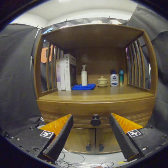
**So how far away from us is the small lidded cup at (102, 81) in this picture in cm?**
About 51.5 cm.

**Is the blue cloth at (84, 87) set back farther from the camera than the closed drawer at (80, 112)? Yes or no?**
Yes.

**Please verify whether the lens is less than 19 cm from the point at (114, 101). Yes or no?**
No.

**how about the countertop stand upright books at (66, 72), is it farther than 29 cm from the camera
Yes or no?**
Yes.

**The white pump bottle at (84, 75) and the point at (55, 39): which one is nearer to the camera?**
The point at (55, 39).

